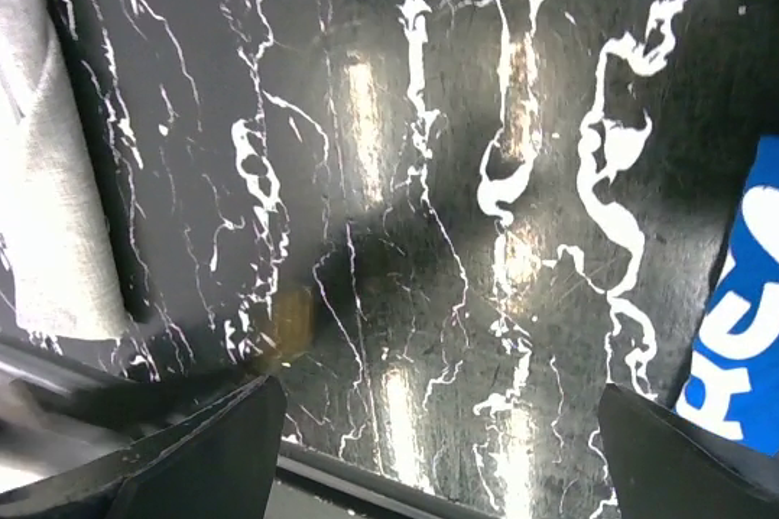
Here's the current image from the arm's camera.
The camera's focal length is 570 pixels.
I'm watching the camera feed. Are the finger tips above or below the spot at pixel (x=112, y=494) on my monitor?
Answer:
above
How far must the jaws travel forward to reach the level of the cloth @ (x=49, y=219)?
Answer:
about 18.0 centimetres
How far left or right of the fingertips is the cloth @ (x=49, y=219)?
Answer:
left: 23.1 centimetres
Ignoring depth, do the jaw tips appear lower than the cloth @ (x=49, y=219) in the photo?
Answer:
yes
